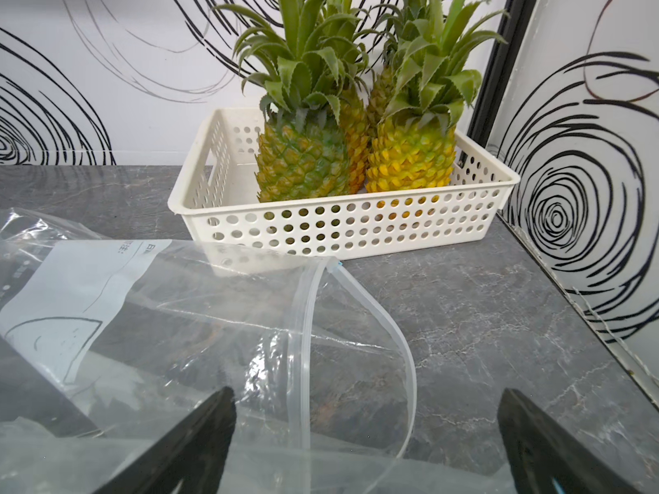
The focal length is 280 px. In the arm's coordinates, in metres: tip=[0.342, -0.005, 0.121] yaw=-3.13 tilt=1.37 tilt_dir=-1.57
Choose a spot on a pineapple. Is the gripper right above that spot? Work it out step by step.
Pineapple: at (412, 158)
Spot straight below the gripper: below the picture
Offset right in the picture ≈ 0.044 m
Offset up in the picture ≈ 0.230 m
Picture right, in the arm's axes = (cos(yaw), sin(yaw)) = (cos(-3.13), sin(-3.13)) = (-1.000, -0.012)
Picture up, in the arm's axes = (-sin(yaw), cos(yaw)) = (0.012, -1.000)
Move = offset right · picture right + offset up · picture up = 0.044 · (-1.000, -0.012) + 0.230 · (0.012, -1.000) = (-0.041, -0.231) m
Target = tip + move = (0.342, -0.005) + (-0.041, -0.231) = (0.301, -0.236) m
Distance to move = √((-0.041)² + (-0.231)²) = 0.235 m
Lined up (within 0.02 m)? 0.235 ≥ 0.02, so no
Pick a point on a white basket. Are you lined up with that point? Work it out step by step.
White basket: at (347, 227)
Spot straight below the gripper: below the picture
Offset right in the picture ≈ -0.021 m
Offset up in the picture ≈ 0.184 m
Picture right, in the arm's axes = (cos(yaw), sin(yaw)) = (cos(-3.13), sin(-3.13)) = (-1.000, -0.012)
Picture up, in the arm's axes = (-sin(yaw), cos(yaw)) = (0.012, -1.000)
Move = offset right · picture right + offset up · picture up = -0.021 · (-1.000, -0.012) + 0.184 · (0.012, -1.000) = (0.023, -0.184) m
Target = tip + move = (0.342, -0.005) + (0.023, -0.184) = (0.365, -0.189) m
Distance to move = √(0.023² + (-0.184)²) = 0.185 m
Lined up (within 0.02 m)? 0.185 ≥ 0.02, so no
